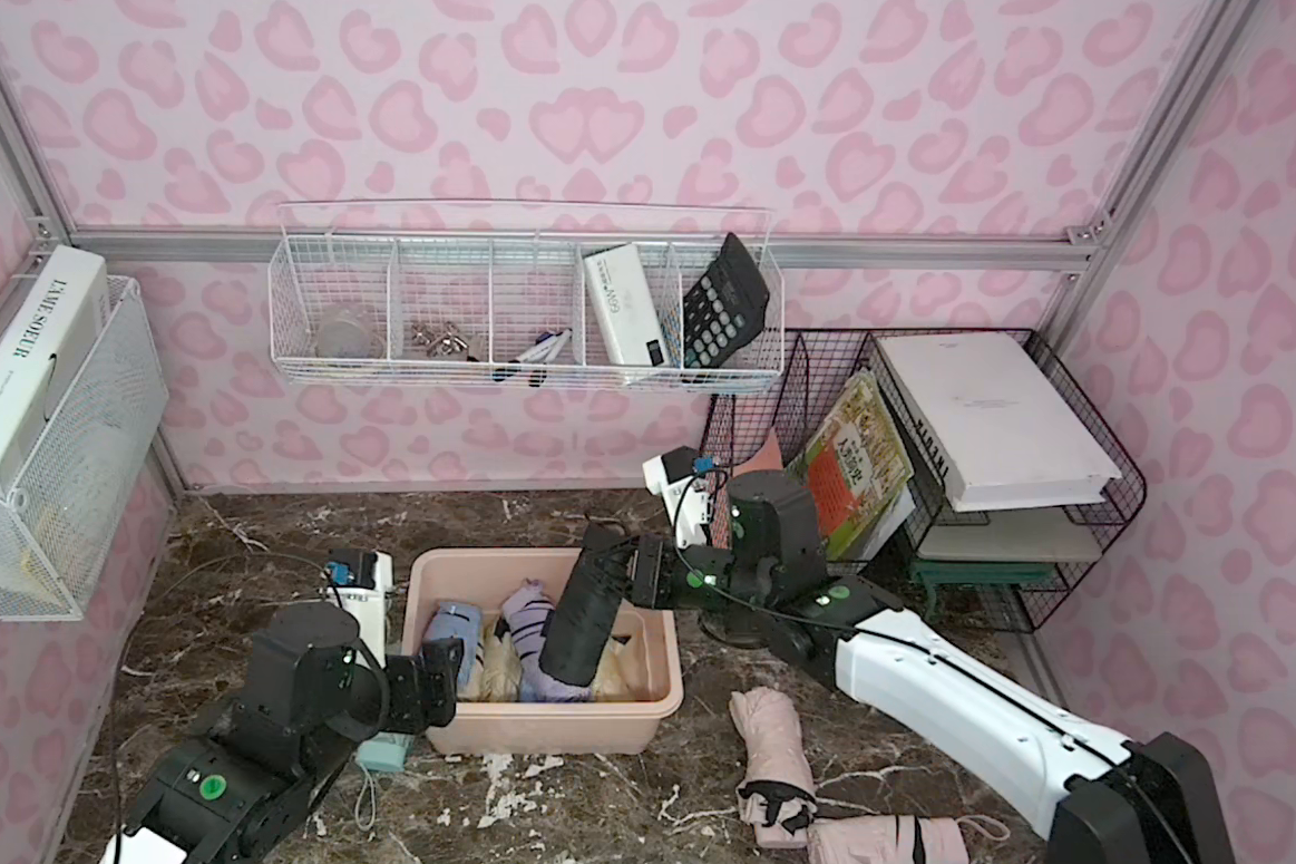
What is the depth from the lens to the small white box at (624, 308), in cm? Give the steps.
Real span ≈ 13.1 cm
Opposite edges: (608, 249), (640, 366)
Apparent span = √((640 - 608)² + (366 - 249)²) = 121 px
Focal length ≈ 830 px
Distance = focal length × real span / apparent span = 830 × 13.1 / 121 = 89.9 cm
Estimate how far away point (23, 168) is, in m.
0.88
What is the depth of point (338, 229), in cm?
96.1
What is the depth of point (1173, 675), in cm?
90.5
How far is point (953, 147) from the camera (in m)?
0.91
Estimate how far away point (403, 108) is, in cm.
87.9
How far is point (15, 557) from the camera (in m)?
0.75
